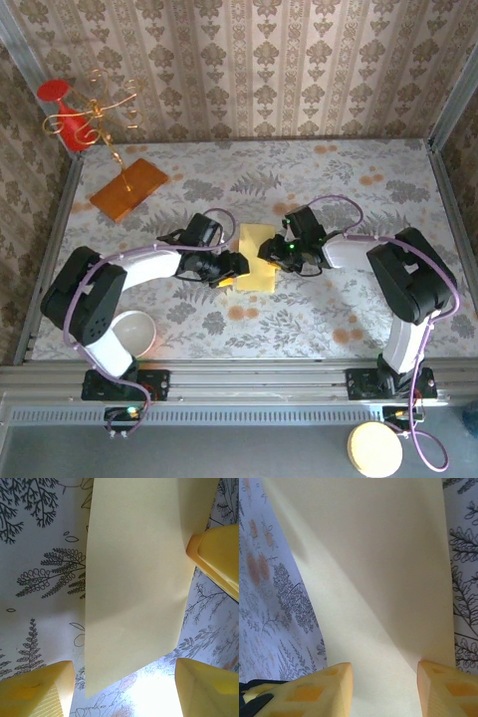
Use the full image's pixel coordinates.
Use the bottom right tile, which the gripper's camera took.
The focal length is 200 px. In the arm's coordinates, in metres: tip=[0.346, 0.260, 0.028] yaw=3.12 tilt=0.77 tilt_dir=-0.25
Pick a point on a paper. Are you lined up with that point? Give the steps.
Paper: pixel (371, 577)
Spot straight below the gripper: (400, 660)
Offset right in the picture: about -0.017 m
Offset up in the picture: about 0.043 m
Picture right, in the arm's axes = (cos(yaw), sin(yaw)) = (cos(3.12), sin(3.12)) = (-1.000, 0.022)
Picture up, in the arm's axes = (-sin(yaw), cos(yaw)) = (-0.022, -1.000)
Move = offset right * picture right + offset up * picture up = -0.017 * (-1.000, 0.022) + 0.043 * (-0.022, -1.000) = (0.016, -0.043) m
Goal = tip + move = (0.346, 0.260) + (0.016, -0.043) = (0.362, 0.217) m
Distance to move = sqrt(0.016^2 + (-0.043)^2) = 0.046 m
Lined up (within 0.02 m)? 0.046 >= 0.02, so no
